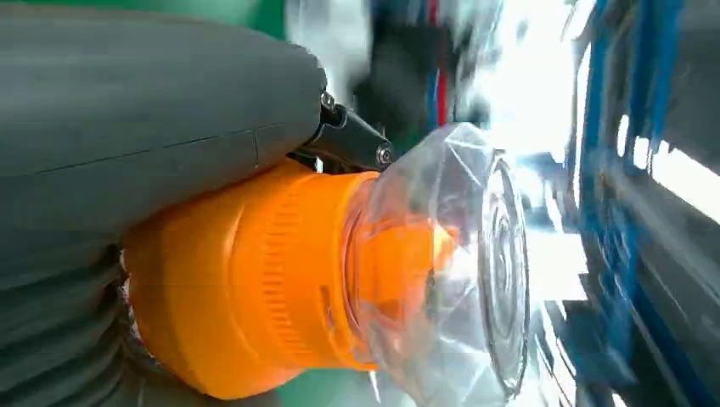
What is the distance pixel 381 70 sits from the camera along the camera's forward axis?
97.1cm

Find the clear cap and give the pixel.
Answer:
(450, 264)

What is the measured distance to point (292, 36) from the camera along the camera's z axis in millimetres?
707
